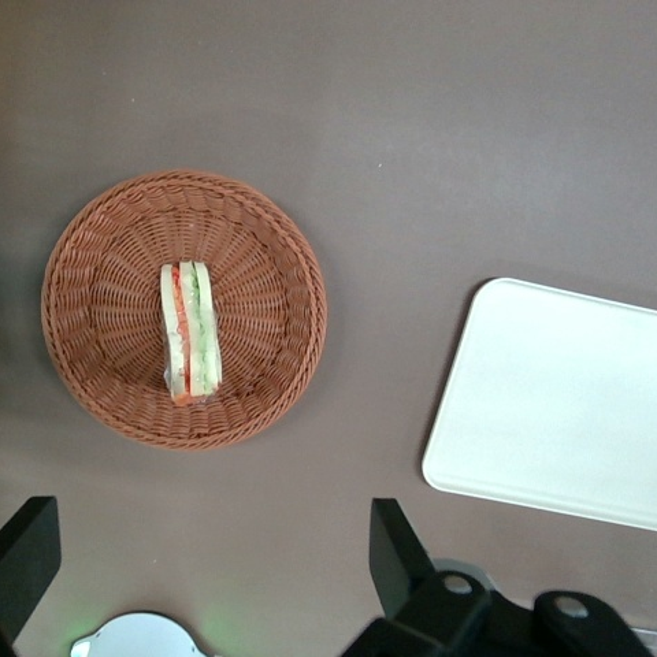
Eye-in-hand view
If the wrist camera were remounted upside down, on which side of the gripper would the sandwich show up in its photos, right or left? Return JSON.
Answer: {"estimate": "right"}
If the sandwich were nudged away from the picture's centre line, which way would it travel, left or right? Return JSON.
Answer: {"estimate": "left"}
